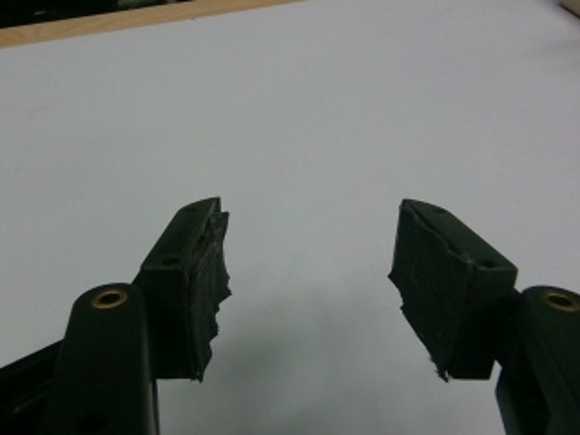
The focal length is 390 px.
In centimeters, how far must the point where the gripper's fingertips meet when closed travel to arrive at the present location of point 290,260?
7.4

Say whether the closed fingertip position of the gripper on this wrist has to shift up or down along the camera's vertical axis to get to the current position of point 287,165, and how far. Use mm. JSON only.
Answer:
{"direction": "up", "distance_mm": 38}

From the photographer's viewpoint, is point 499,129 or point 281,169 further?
point 499,129

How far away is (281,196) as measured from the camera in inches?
8.40

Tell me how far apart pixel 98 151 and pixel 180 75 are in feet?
0.314

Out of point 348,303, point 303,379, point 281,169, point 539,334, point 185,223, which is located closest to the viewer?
point 539,334

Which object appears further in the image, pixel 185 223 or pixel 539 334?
pixel 185 223

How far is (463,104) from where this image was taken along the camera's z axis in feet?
0.910

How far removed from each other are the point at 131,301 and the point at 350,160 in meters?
0.184

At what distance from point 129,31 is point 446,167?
28.8 centimetres

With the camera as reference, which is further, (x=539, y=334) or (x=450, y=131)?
(x=450, y=131)

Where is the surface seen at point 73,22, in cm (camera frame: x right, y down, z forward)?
(-22.1, -19.9, 39.0)

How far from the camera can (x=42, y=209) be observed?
0.660ft

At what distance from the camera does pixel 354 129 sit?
0.255 metres

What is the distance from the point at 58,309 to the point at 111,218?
2.06 inches

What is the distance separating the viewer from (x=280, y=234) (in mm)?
196

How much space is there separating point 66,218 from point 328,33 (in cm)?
26.5

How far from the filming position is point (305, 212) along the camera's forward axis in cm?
20.6

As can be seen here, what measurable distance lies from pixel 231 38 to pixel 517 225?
0.863 feet

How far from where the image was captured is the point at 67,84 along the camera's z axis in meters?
0.280

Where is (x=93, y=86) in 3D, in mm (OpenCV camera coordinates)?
(-144, -96, 280)

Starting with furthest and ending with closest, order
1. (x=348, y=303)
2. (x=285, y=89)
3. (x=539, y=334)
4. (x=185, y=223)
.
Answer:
(x=285, y=89)
(x=348, y=303)
(x=185, y=223)
(x=539, y=334)

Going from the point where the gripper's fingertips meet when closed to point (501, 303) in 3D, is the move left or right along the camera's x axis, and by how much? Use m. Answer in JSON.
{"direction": "right", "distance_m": 0.035}

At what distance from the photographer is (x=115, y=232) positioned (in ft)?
0.633

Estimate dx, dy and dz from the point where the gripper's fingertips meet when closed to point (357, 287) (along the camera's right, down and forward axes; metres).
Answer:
(0.025, 0.024, 0.064)

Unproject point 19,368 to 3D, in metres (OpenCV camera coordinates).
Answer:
(-0.045, 0.025, 0.063)

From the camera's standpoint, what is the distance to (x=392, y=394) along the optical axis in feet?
0.485
